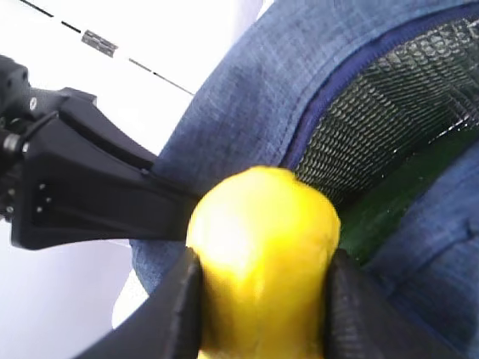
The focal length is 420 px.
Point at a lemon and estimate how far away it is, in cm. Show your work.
Location: (263, 231)
Opposite edges: (203, 280), (323, 293)
Span in pixels = √((323 - 203)² + (293 - 280)²) = 121 px
Actual span ≈ 3.0 cm
Distance from the camera = focal length × actual span / span in pixels = 420 × 3.0 / 121 = 10.4 cm
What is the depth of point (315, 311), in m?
0.104
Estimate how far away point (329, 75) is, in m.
0.119
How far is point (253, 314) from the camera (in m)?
0.097
